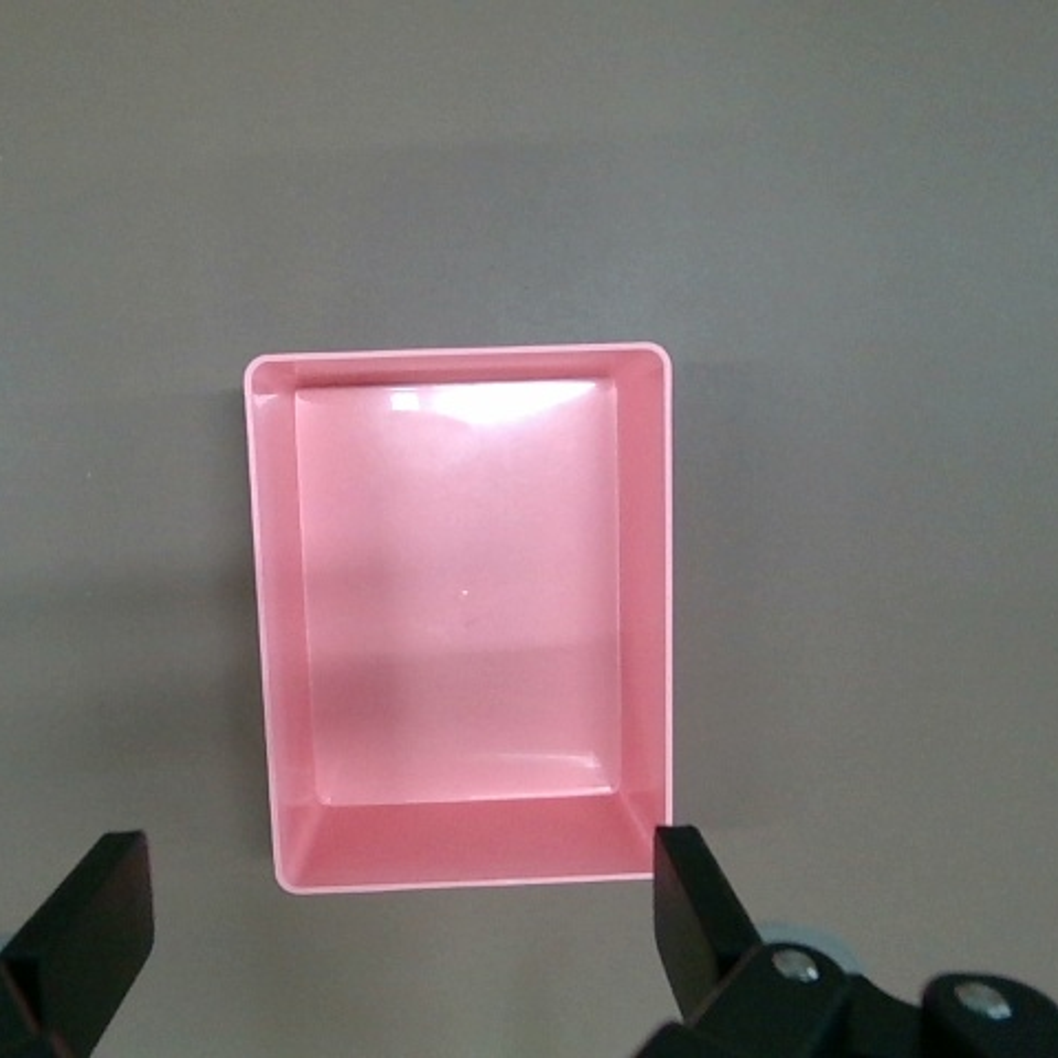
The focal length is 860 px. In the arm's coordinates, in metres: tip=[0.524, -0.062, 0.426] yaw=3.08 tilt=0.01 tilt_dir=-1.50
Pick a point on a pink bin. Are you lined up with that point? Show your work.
Pink bin: pixel (455, 620)
Where the gripper would land: (438, 556)
Error right in the picture ≈ 0.010 m
Error up in the picture ≈ -0.045 m
Picture right, in the arm's axes = (cos(yaw), sin(yaw)) = (cos(3.08), sin(3.08)) = (-0.998, 0.062)
Picture up, in the arm's axes = (-sin(yaw), cos(yaw)) = (-0.062, -0.998)
Move = error right × picture right + error up × picture up = 0.010 × (-0.998, 0.062) + (-0.045) × (-0.062, -0.998) = (-0.007, 0.046) m
Goal = tip + move = (0.524, -0.062) + (-0.007, 0.046) = (0.517, -0.016) m
Length of the move = √((-0.007)² + 0.046²) = 0.047 m
Lined up (within 0.02 m)? 0.047 ≥ 0.02, so no
